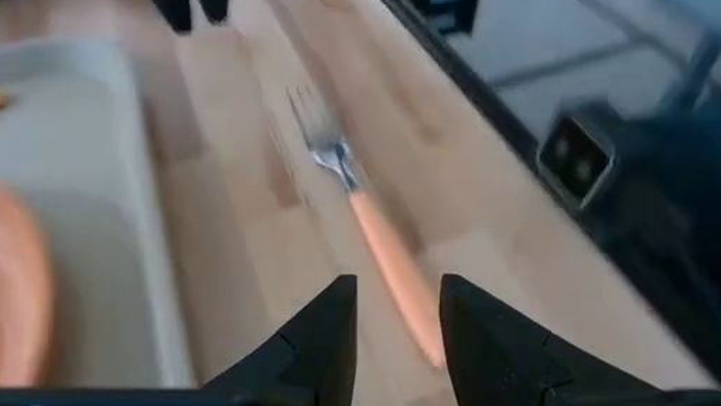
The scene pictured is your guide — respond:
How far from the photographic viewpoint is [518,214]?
26.2 centimetres

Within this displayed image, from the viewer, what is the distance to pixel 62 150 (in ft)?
0.988

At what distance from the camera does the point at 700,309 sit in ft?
0.734

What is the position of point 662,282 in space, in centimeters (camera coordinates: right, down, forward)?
(15.6, 4.1, 23.2)

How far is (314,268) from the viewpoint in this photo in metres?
0.244

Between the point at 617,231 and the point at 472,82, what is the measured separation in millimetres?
150

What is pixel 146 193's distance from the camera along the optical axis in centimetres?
27.4

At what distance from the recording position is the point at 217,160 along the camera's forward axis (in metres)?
0.294

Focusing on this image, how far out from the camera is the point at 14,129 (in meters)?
0.314

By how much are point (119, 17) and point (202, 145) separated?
193 mm

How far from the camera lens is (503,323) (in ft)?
0.257

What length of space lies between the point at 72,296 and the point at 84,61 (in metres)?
0.200

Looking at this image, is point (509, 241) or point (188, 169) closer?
point (509, 241)

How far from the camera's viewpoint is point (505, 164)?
28.7 centimetres

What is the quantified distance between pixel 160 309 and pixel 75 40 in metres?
0.245

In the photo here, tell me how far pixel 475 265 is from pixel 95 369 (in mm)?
193

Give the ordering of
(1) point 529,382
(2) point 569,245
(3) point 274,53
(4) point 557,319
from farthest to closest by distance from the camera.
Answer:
(3) point 274,53, (2) point 569,245, (4) point 557,319, (1) point 529,382

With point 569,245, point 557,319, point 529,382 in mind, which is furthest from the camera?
point 569,245

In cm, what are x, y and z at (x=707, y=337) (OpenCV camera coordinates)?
(16.7, 6.5, 21.5)

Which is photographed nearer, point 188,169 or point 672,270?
point 672,270

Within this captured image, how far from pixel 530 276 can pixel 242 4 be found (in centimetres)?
34.0

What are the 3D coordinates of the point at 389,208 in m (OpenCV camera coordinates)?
(0.017, 0.004, 0.268)
